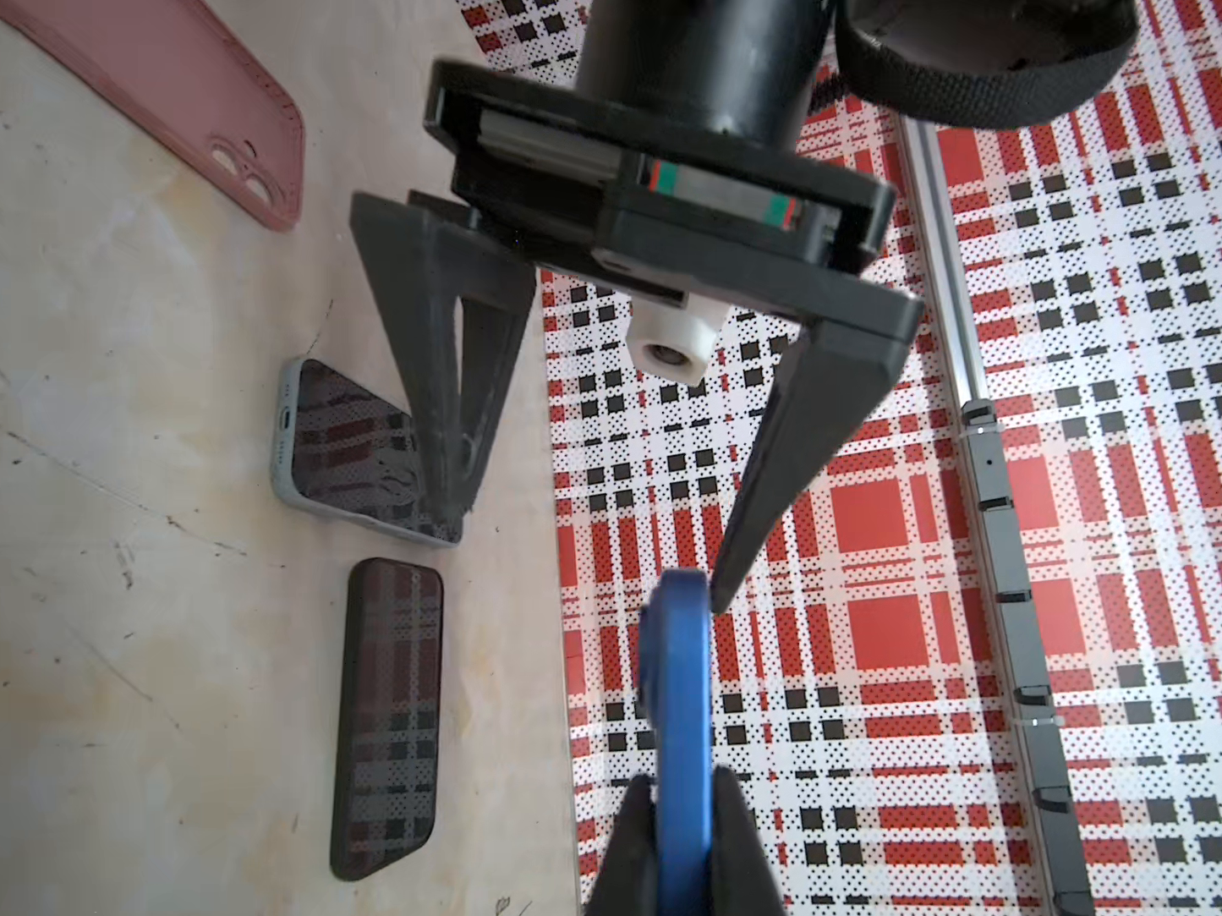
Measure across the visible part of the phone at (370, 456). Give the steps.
True size: about 7.3 cm
Endpoints: (353, 521), (386, 400)
Size in pixels = sqrt((386 - 353)^2 + (521 - 400)^2) = 125 px
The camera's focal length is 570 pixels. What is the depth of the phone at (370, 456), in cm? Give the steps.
Depth = focal length * true size / size in pixels = 570 * 7.3 / 125 = 33.3 cm
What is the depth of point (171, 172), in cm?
23.9
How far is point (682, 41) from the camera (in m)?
0.12
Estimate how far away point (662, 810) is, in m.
0.08
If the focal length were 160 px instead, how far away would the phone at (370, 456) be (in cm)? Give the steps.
Depth = focal length * true size / size in pixels = 160 * 7.3 / 125 = 9.3 cm
